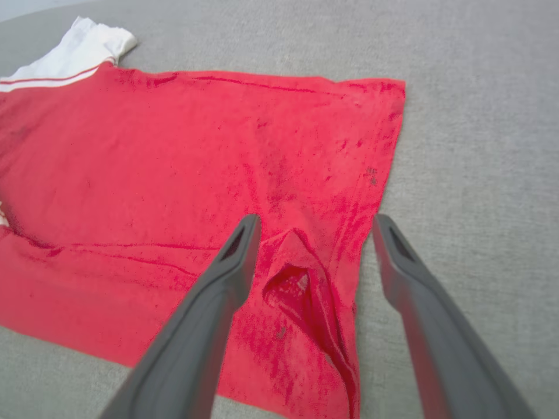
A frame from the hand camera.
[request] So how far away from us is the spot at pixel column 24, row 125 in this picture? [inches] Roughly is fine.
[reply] ~12 inches.
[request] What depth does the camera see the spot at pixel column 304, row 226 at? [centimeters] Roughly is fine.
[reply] ~18 centimeters.
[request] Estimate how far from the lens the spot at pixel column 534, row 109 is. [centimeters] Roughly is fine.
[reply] ~18 centimeters.
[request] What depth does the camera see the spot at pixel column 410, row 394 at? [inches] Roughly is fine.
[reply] ~6 inches.
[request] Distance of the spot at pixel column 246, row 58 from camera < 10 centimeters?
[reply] No.
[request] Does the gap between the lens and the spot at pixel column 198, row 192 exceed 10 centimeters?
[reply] Yes.
